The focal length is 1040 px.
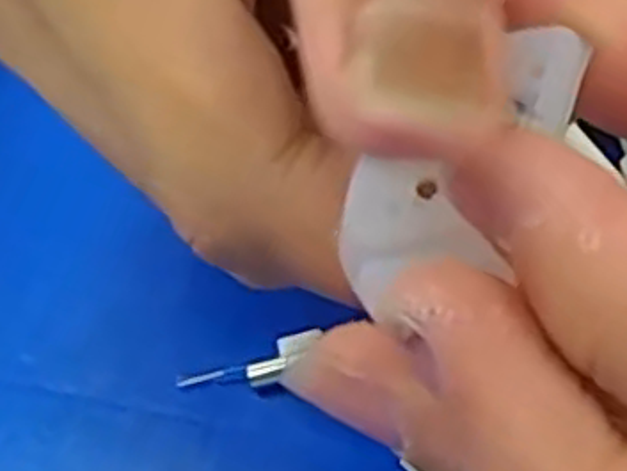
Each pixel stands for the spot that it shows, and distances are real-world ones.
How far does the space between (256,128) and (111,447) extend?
0.311 feet

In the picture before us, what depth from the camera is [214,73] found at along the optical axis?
0.12 meters

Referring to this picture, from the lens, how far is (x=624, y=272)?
0.09 meters

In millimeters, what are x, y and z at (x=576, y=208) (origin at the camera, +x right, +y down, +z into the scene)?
(23, -2, 89)

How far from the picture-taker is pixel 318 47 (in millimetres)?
97

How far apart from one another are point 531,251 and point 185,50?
0.153ft

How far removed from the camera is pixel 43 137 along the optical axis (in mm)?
216

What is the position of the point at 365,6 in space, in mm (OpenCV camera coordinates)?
(5, -21, 96)

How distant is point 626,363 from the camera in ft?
0.28

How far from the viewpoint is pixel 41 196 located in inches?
8.43

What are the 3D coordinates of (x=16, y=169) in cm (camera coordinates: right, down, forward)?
(-5.9, -1.3, 21.6)

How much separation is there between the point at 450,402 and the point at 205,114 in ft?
0.14

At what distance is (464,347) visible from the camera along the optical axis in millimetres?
92

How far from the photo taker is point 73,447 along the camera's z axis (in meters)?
0.19

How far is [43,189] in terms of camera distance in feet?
0.70
